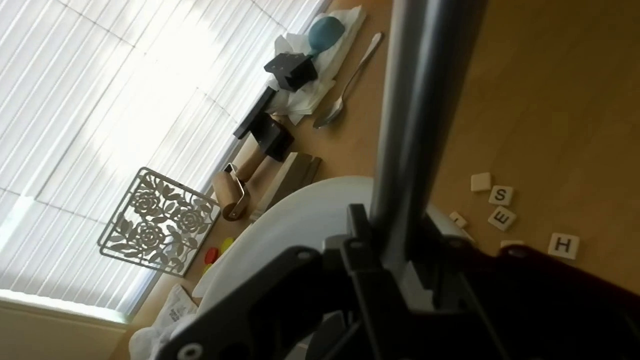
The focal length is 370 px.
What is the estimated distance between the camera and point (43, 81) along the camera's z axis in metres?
0.62

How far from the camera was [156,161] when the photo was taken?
0.75m

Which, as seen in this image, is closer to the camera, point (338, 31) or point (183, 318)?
point (183, 318)

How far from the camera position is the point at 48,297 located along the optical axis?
74.1 centimetres

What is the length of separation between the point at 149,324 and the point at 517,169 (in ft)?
2.35

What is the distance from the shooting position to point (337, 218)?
26.8 centimetres

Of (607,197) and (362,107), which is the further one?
(362,107)

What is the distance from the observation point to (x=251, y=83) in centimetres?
79.4

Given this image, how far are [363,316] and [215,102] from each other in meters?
0.75

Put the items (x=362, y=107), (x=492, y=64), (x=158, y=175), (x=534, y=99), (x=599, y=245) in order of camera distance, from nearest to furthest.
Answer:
1. (x=599, y=245)
2. (x=534, y=99)
3. (x=492, y=64)
4. (x=362, y=107)
5. (x=158, y=175)

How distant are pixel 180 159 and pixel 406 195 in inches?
28.81

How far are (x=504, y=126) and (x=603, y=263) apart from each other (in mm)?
161

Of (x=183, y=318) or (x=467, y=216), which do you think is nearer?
(x=467, y=216)

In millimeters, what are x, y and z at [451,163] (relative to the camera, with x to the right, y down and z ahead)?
(141, -21, 402)

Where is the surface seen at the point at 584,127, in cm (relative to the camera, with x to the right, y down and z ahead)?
(23.0, -4.9, 32.3)

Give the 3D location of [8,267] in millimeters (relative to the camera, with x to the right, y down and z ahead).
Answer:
(-588, 159, 688)

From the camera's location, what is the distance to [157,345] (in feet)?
2.02

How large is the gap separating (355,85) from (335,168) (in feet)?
0.51

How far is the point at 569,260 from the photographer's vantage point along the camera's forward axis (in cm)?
28.6

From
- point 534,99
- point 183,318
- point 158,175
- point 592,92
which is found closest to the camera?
point 592,92

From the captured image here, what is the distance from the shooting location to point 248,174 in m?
0.69

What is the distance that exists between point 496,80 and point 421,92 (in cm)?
37.1

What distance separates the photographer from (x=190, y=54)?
28.18 inches
